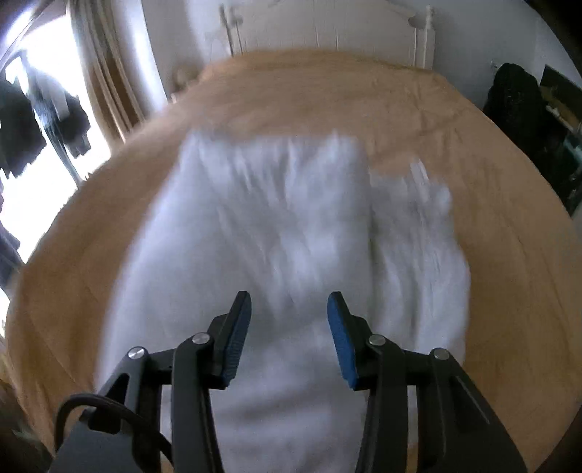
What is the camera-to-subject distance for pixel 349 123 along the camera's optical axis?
442 mm

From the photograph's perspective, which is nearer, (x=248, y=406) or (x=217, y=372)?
(x=217, y=372)

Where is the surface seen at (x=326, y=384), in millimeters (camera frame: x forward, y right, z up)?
(147, 30, -106)

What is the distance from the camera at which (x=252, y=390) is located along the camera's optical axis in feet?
0.488

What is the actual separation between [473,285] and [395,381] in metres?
0.238

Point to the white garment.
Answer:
[284,233]

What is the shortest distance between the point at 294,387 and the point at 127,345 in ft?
0.550

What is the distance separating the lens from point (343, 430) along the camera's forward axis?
0.120 metres

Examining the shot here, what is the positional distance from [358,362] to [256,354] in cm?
11.9

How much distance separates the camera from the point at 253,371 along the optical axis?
159mm

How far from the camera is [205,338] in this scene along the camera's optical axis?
7.7cm

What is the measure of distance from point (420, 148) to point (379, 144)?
0.087 meters

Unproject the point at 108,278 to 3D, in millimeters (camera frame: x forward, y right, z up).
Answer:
(233, -241, -44)

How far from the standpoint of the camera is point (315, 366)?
15.7 centimetres

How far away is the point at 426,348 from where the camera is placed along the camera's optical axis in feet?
0.503

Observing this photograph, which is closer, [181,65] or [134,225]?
[134,225]

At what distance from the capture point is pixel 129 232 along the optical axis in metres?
0.286

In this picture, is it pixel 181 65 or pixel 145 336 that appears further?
pixel 181 65
